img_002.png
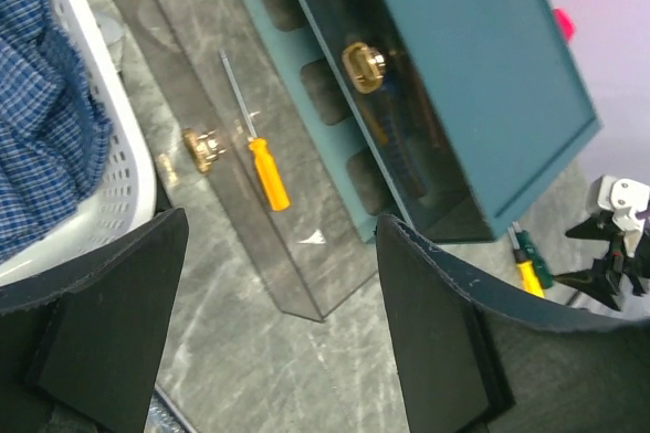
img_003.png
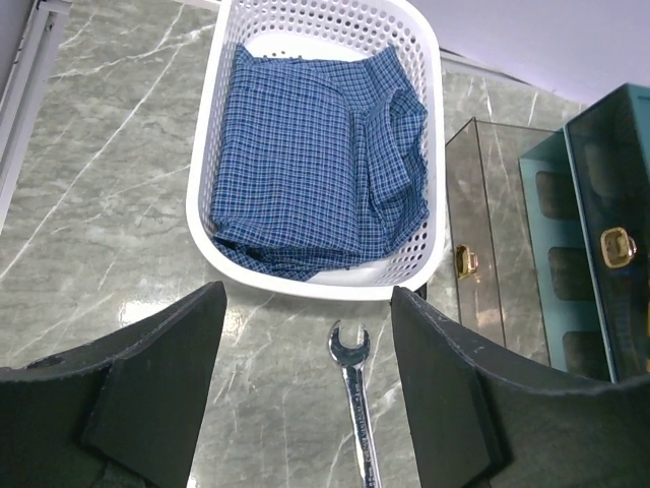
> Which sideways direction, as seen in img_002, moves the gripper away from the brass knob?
right
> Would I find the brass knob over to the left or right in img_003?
right
